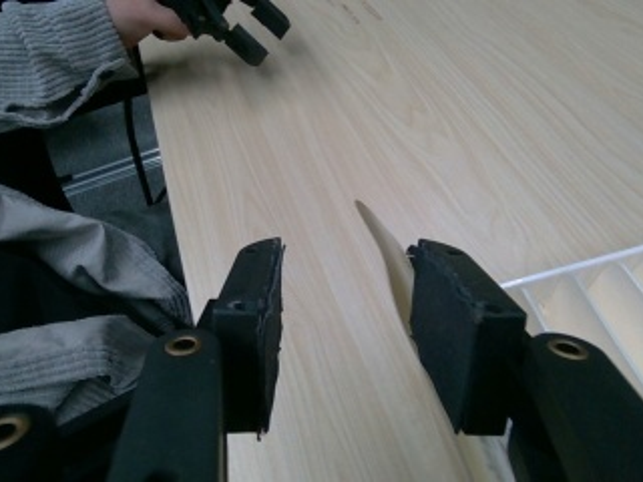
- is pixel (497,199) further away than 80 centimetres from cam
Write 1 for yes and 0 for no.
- 0
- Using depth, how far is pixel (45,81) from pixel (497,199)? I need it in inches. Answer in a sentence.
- A straight line from pixel (45,81) to pixel (497,199) would be 17.3 inches long.
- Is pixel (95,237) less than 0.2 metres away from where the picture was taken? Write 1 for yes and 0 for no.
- 0
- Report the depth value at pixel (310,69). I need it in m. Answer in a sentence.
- Along the camera's viewing axis, pixel (310,69) is 0.485 metres out.
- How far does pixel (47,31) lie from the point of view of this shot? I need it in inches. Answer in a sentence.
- The z-distance from the camera to pixel (47,31) is 16.2 inches.
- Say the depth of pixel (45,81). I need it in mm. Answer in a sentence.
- Pixel (45,81) sits 421 millimetres from the camera.
